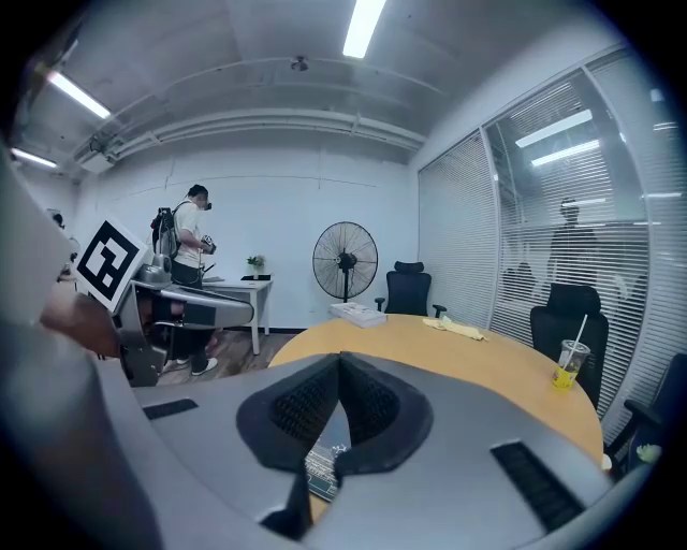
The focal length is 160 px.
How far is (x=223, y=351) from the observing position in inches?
55.99

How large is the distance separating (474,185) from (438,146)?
0.820 meters

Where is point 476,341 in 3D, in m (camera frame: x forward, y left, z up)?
(0.533, -0.563, -0.294)

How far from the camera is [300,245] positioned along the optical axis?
2.026 metres

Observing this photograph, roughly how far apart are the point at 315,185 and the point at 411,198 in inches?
54.60

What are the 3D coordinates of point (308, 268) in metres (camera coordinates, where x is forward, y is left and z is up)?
(2.064, 0.428, 0.040)

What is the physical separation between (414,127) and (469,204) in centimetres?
169.2

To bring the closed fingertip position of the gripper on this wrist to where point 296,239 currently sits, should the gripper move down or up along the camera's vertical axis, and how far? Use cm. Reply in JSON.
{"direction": "up", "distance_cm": 46.4}

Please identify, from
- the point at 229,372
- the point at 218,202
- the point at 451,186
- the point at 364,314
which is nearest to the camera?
the point at 364,314

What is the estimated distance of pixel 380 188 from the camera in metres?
2.156

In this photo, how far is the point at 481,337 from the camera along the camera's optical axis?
542 mm

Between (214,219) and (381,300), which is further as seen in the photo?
(214,219)

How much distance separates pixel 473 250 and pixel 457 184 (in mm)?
717

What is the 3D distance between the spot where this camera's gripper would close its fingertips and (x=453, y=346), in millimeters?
633

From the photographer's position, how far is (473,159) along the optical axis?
3.554ft

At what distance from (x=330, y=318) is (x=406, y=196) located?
209.4cm

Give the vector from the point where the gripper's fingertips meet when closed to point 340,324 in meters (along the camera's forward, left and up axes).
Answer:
(0.604, -0.003, -0.190)

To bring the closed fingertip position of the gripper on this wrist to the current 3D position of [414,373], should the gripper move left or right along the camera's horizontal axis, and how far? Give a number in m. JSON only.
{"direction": "right", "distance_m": 0.047}

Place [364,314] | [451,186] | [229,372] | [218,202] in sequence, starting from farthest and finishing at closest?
[218,202] → [451,186] → [229,372] → [364,314]

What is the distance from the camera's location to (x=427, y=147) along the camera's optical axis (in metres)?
1.692

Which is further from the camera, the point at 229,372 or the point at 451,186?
the point at 451,186

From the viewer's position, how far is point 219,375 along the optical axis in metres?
1.065

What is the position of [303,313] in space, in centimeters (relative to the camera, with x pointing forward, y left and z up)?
(209.9, 51.5, -56.3)

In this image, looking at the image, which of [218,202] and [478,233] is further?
[218,202]

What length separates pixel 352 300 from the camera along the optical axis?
7.062 ft

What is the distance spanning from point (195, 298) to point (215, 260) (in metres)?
2.287

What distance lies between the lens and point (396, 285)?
1782mm
